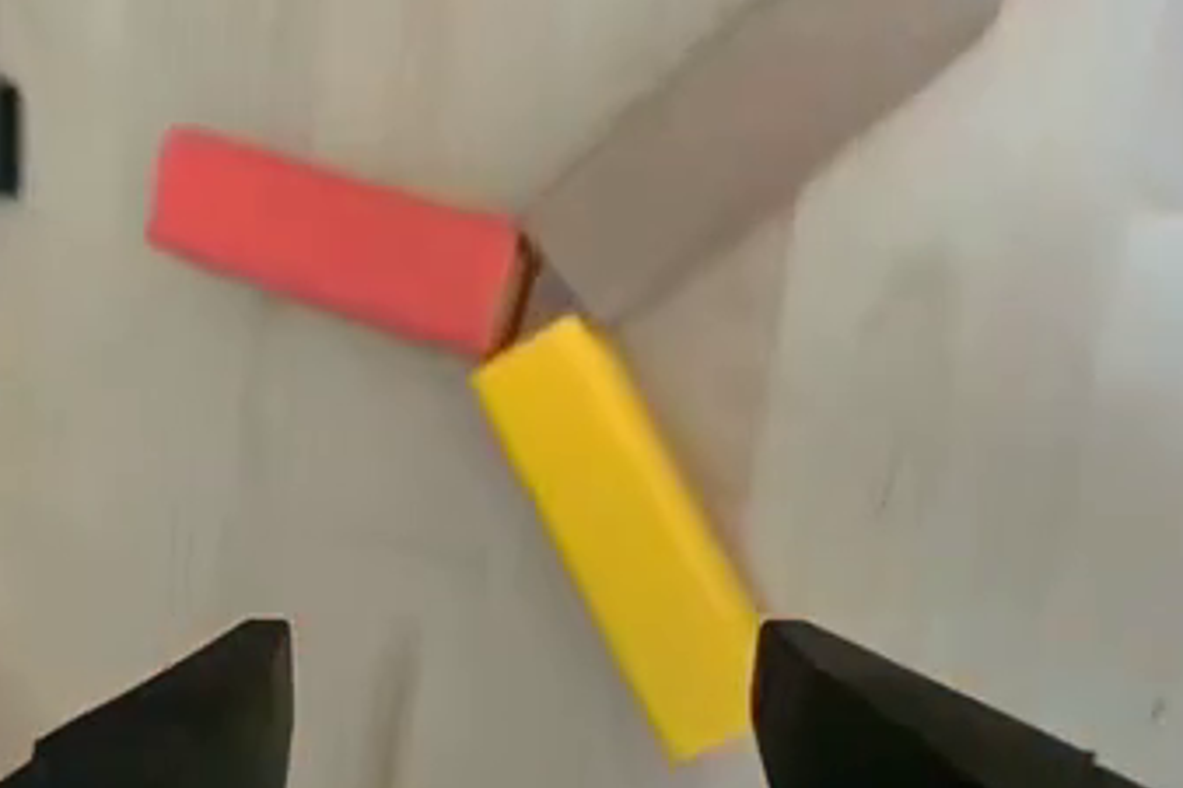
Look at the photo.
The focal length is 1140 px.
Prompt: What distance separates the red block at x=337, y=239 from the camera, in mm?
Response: 203 mm

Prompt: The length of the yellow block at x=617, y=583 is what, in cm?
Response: 7.4 cm

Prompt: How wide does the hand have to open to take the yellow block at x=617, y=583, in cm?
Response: 2.4 cm

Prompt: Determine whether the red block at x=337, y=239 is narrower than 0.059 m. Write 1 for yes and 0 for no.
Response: 1

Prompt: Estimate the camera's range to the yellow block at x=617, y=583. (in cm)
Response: 18.7 cm

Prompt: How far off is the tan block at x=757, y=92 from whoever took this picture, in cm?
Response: 17.4 cm

